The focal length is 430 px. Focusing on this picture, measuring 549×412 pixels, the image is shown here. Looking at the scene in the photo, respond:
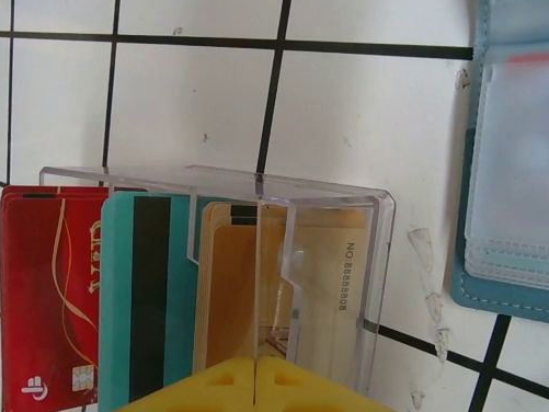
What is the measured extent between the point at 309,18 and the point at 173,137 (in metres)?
0.083

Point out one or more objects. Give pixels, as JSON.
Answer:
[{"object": "clear tiered stand", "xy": [382, 241]}]

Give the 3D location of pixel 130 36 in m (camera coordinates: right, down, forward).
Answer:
(-0.072, -0.085, 0.216)

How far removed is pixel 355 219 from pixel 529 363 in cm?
7.1

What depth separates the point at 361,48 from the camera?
0.159 metres

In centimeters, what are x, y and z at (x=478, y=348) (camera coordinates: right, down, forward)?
(6.8, 4.8, 14.7)

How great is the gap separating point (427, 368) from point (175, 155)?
0.464 feet

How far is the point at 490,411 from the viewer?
14.6 centimetres

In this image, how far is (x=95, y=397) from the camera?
0.570 ft

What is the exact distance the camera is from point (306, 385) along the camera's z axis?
77 mm

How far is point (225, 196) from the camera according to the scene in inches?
5.35

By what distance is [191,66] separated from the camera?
198mm

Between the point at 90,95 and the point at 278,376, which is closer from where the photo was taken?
the point at 278,376

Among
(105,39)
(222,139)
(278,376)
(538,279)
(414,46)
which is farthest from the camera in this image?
(105,39)

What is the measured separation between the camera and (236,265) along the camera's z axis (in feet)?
0.453

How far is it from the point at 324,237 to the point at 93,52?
17.2 centimetres

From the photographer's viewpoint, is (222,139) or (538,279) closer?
(538,279)

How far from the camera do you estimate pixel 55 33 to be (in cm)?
24.6
